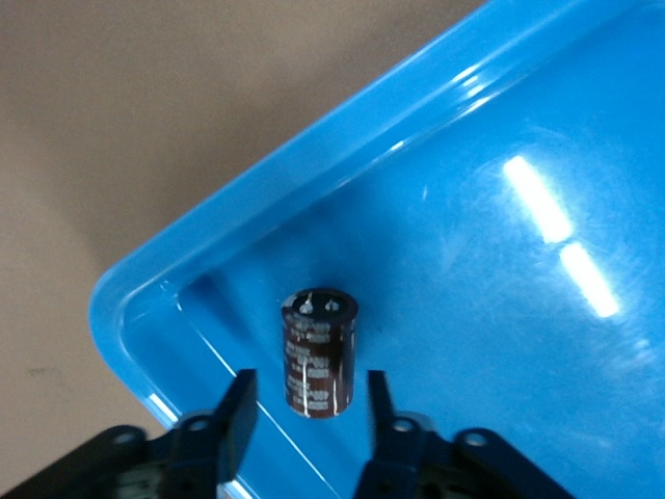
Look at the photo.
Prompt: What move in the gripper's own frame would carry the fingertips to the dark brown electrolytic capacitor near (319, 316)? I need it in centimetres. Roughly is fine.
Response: Shift 1cm to the right, 4cm up and 3cm back.

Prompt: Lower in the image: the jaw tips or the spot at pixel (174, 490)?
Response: In the image, the spot at pixel (174, 490) appears lower than the jaw tips.

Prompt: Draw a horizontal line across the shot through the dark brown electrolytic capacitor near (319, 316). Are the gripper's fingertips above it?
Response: No.

